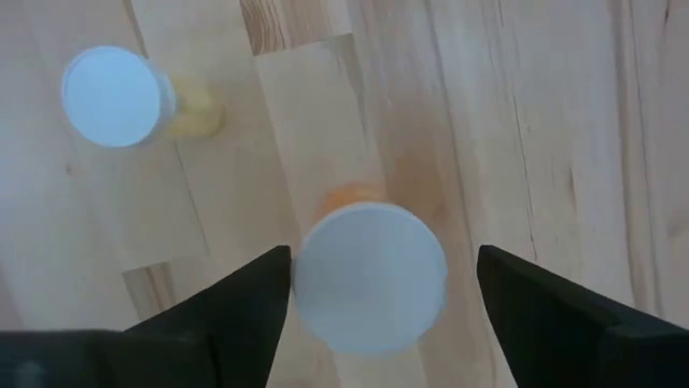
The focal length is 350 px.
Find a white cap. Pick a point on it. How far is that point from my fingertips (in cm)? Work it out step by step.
Where the fingertips would meet: at (379, 255), depth ≈ 10.9 cm
White cap: at (118, 95), depth ≈ 9.1 cm
Ahead = object depth − fingertip depth = 9.1 − 10.9 = -1.8 cm
Right of the fingertips ≈ -7.0 cm
Down from the fingertips ≈ -4.5 cm
Distance = √(ahead² + right² + down²) = √((-1.8)² + (-7.0)² + (-4.5)²) = 8.5 cm
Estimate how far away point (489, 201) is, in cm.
16.3
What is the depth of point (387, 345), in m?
0.102
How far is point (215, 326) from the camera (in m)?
0.062
